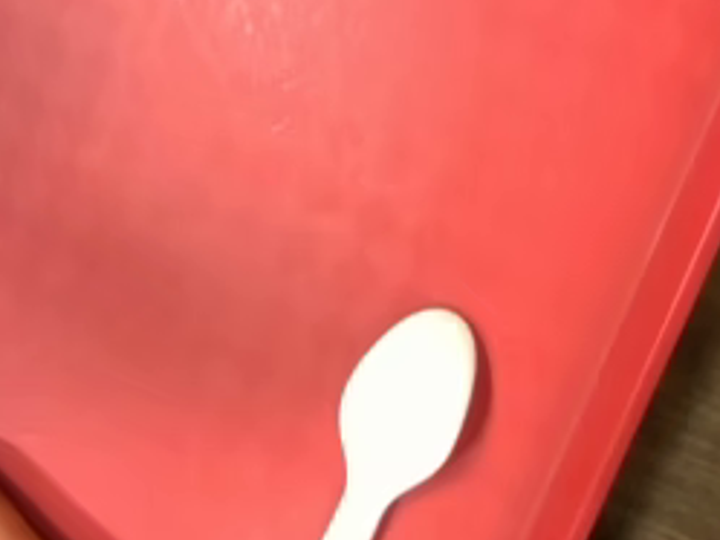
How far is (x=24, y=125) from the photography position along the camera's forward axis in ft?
1.012

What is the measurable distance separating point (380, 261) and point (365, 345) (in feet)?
0.077

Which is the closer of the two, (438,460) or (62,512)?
(438,460)

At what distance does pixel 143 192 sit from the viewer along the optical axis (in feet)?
0.958

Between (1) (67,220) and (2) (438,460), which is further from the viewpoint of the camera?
(1) (67,220)

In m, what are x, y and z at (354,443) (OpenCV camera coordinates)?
(-0.001, 0.048, 0.261)

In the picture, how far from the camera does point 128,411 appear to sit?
29.5 cm

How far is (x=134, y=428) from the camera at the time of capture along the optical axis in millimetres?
295

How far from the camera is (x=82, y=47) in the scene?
30.0 centimetres

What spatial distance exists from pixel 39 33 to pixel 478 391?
170mm

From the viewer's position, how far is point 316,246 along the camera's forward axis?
0.270m

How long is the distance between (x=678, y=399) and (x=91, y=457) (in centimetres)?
17.8

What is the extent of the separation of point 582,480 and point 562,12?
12.0cm

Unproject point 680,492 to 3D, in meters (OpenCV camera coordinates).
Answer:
(0.083, 0.058, 0.230)

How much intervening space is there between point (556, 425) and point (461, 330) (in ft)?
0.118

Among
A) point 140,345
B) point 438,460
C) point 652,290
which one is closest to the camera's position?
point 652,290

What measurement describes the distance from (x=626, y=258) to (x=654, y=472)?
0.056 m

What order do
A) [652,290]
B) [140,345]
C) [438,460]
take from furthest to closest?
[140,345], [438,460], [652,290]

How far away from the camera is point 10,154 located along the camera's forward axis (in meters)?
0.311

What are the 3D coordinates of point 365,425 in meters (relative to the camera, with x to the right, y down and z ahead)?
(0.003, 0.043, 0.260)

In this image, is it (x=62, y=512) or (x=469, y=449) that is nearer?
(x=469, y=449)

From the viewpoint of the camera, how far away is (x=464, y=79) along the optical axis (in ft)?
0.825

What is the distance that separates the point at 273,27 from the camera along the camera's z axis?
10.79 inches
